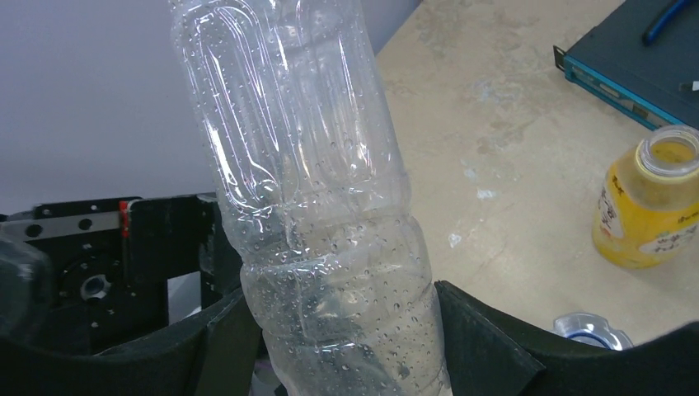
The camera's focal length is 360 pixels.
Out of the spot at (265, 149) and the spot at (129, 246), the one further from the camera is the spot at (129, 246).
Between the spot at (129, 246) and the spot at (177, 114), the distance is 0.422 m.
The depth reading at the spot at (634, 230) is 0.254 m.
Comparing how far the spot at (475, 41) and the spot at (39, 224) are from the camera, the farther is the spot at (475, 41).
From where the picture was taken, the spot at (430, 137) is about 0.523 m away.
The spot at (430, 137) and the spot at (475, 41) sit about 0.161 m from each other.
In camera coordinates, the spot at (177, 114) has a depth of 0.548 m.
